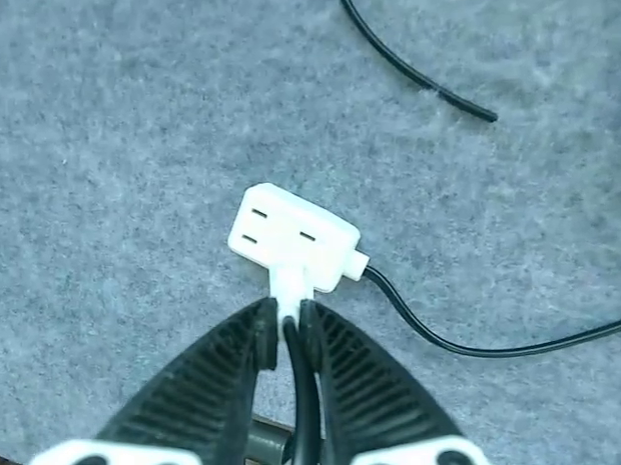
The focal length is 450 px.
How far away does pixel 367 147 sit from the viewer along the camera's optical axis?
0.611ft

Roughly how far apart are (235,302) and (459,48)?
0.147 metres

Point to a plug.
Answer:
[288, 283]

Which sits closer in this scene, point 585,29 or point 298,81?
point 585,29

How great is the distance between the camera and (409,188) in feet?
0.605

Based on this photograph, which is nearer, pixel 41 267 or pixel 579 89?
pixel 579 89

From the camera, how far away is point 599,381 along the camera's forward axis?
17.9 cm

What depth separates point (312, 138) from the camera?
0.193 meters

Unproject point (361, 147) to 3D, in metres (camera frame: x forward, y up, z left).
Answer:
(0.187, 0.035, -0.021)

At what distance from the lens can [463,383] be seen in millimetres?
195

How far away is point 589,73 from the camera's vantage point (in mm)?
158

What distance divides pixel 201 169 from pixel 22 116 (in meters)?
0.103

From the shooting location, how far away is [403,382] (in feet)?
0.310

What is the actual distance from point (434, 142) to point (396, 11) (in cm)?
5.2

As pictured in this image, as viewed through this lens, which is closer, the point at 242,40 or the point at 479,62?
the point at 479,62

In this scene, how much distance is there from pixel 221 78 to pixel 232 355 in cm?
13.7

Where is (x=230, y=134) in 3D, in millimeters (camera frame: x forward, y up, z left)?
(203, 44, 36)

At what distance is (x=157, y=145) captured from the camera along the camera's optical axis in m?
0.214
